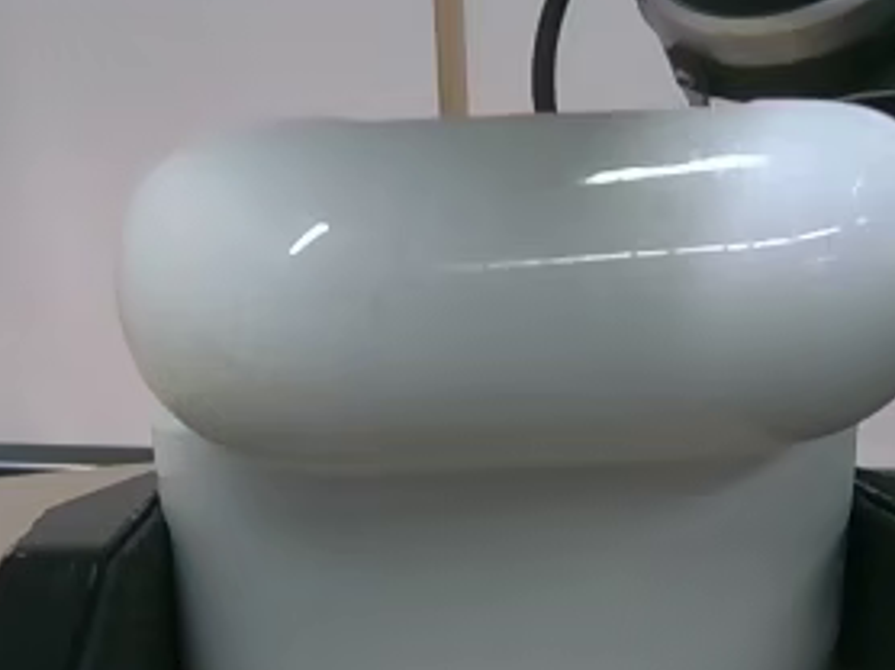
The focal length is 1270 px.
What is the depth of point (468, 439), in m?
0.077
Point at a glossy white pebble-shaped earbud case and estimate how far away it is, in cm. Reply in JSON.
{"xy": [513, 388], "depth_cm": 7.4}
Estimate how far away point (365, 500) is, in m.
0.085
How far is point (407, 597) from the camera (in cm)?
8.8
